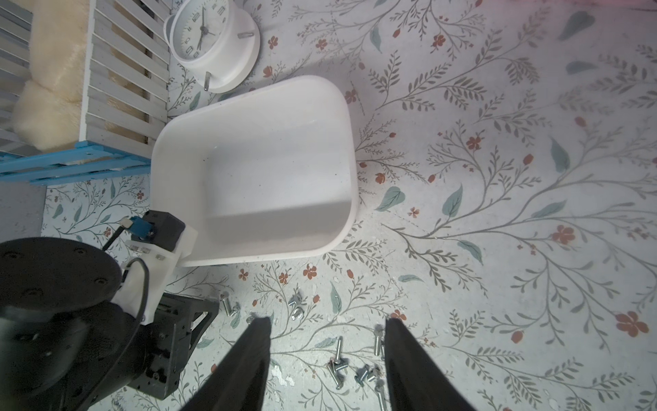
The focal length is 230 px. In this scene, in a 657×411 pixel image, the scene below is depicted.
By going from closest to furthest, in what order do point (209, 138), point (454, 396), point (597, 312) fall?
point (454, 396) → point (597, 312) → point (209, 138)

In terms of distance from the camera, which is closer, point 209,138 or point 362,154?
point 362,154

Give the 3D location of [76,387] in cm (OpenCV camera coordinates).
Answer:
(-16.1, 11.3, 14.9)

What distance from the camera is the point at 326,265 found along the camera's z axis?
10.55 inches

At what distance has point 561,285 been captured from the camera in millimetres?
201

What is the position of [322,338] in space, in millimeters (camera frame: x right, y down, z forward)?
(-4, 146, 261)

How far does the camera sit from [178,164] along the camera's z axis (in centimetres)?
30.6

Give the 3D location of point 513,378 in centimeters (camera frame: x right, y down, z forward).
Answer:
(16.8, 14.8, 20.5)

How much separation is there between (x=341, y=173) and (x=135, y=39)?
1.162 ft

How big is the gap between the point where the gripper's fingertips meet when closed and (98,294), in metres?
0.14

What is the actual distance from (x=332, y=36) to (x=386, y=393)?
15.26 inches

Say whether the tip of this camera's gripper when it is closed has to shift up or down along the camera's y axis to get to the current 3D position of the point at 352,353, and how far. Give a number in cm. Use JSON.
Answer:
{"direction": "down", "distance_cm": 10.4}

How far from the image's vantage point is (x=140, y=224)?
0.22 m

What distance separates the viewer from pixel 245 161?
31.3 centimetres

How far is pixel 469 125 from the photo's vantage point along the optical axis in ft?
0.77

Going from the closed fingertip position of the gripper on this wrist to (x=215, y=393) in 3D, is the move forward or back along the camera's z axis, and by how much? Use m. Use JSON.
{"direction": "back", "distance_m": 0.036}

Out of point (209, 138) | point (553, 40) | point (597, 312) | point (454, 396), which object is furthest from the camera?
point (209, 138)

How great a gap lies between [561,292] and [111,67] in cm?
54.7

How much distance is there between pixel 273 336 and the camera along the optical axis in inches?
11.00

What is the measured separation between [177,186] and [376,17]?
32.3 cm

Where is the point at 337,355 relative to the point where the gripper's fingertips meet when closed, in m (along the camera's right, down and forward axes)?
(0.013, 0.106, 0.155)

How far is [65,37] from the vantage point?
297 mm

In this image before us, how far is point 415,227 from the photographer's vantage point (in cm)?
24.2

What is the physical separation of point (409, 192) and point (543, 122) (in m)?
0.13

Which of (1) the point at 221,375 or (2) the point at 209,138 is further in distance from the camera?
(2) the point at 209,138

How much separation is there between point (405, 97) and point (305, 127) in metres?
0.12

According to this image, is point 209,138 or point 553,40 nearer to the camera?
point 553,40
